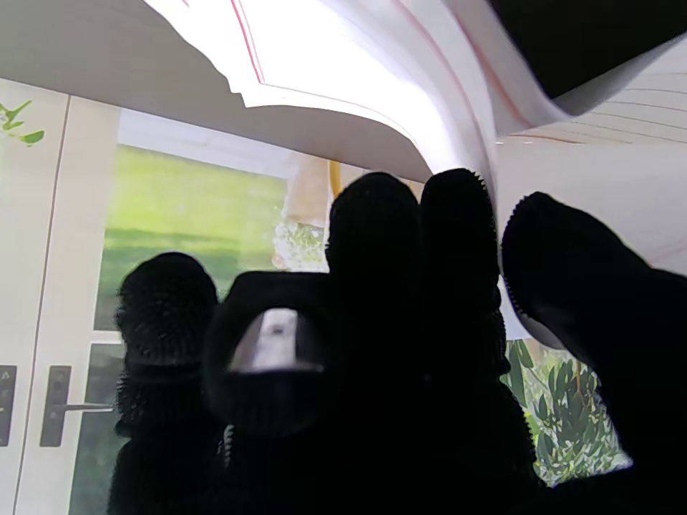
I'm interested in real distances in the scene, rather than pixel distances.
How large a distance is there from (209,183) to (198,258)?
0.257 feet

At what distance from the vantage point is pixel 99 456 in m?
0.372

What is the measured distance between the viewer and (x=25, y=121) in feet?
1.112

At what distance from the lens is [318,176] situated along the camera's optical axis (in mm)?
457

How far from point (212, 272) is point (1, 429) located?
0.226m

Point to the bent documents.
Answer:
(632, 192)

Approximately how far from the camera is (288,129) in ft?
1.212

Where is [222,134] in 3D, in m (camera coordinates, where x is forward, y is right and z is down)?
(0.408, -0.126, -0.128)

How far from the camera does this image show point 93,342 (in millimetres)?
369

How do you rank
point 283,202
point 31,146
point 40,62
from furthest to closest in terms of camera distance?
1. point 283,202
2. point 31,146
3. point 40,62

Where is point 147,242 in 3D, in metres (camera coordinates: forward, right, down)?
(0.382, -0.192, -0.015)

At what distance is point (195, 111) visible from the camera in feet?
1.161

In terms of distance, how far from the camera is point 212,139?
403mm

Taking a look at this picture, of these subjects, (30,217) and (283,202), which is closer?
(30,217)

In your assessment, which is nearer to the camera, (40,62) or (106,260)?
(40,62)

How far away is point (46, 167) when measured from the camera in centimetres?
34.7

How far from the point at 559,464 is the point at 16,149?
82.6 cm

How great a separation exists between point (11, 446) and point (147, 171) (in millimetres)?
277
